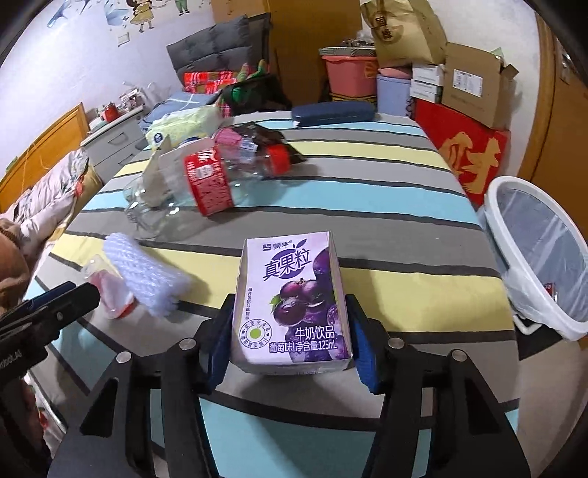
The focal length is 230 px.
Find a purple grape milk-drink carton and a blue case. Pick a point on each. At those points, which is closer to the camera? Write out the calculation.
Purple grape milk-drink carton: at (290, 325), depth ≈ 8.8 cm
Blue case: at (333, 111), depth ≈ 31.6 cm
Depths: 8.8 < 31.6
Closer to the camera: purple grape milk-drink carton
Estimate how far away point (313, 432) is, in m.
0.082
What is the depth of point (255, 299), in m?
0.098
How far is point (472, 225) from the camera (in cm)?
15.2
